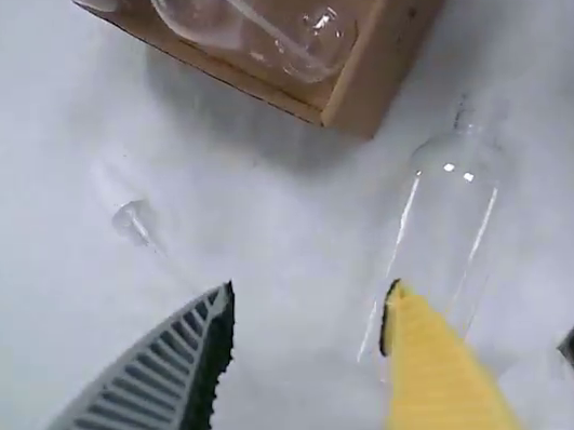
pixel (371, 85) camera depth:
7.1 inches
pixel (435, 280) depth (from camera):
8.3 inches
which farther pixel (292, 65) or pixel (150, 282):
Pixel (150, 282)
pixel (274, 52) depth (from camera):
8.8 inches
true distance pixel (150, 282) to pixel (319, 242):
4.0 inches
